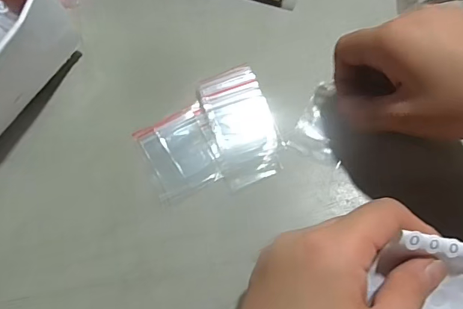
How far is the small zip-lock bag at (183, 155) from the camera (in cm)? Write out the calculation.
Edges: (166, 118), (197, 189)
Actual span ≈ 5.4 cm
Span in the image = √((197 - 166)² + (189 - 118)²) = 77 px
Focal length ≈ 410 px
Distance = focal length × actual span / span in the image = 410 × 5.4 / 77 = 28.8 cm
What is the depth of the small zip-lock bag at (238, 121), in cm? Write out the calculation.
Edges: (224, 73), (257, 182)
Actual span ≈ 8.0 cm
Span in the image = √((257 - 224)² + (182 - 73)²) = 114 px
Distance = focal length × actual span / span in the image = 410 × 8.0 / 114 = 28.8 cm
